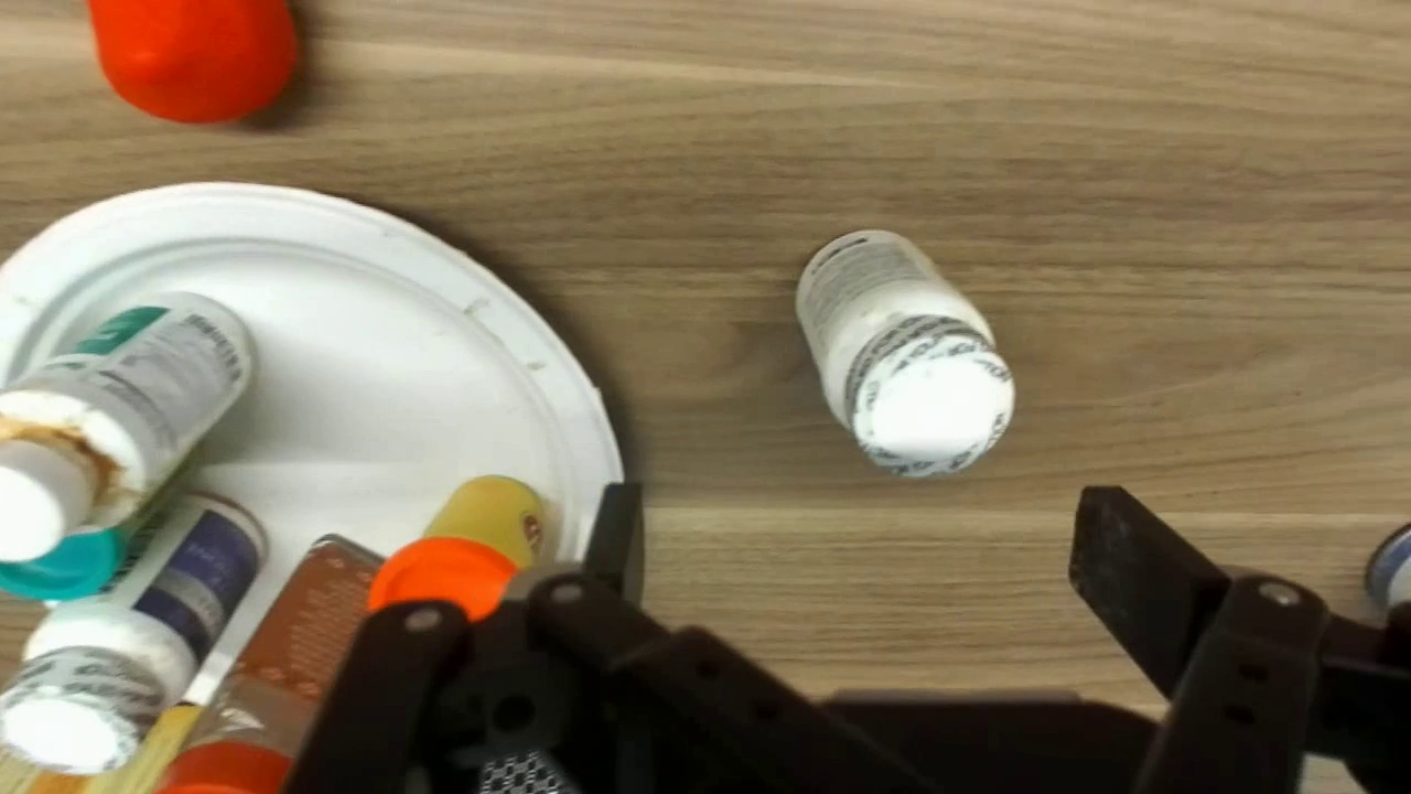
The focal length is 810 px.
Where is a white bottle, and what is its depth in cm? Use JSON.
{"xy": [913, 371], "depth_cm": 19.5}
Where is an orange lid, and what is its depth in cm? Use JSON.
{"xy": [443, 569], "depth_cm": 25.4}
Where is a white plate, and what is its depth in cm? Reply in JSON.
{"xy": [423, 389], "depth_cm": 28.1}
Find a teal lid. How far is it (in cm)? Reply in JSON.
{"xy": [61, 577], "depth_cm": 24.9}
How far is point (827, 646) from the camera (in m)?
0.347
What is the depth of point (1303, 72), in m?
0.248
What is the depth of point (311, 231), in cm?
23.4
